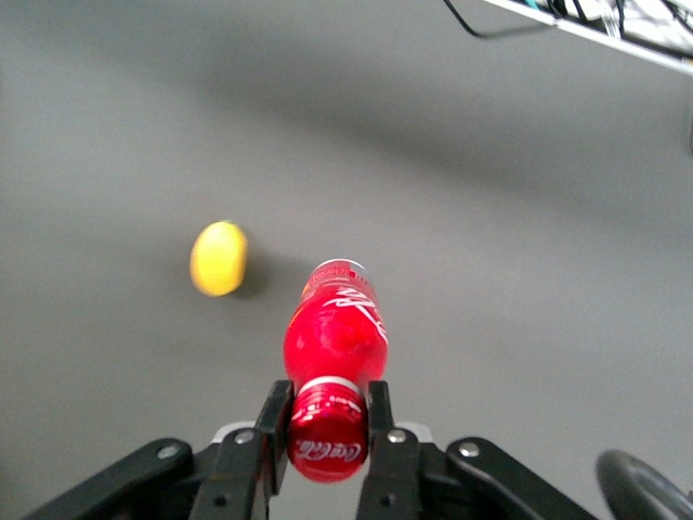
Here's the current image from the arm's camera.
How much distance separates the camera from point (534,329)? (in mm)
534 mm from the camera.
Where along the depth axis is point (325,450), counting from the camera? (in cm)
Somewhere near 13.1 cm.
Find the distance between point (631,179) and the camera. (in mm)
Roughly 513 mm.
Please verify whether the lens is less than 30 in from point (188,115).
yes
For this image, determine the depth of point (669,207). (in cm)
Maybe 52.2 cm.
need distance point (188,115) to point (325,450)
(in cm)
Just about 44.6 cm.
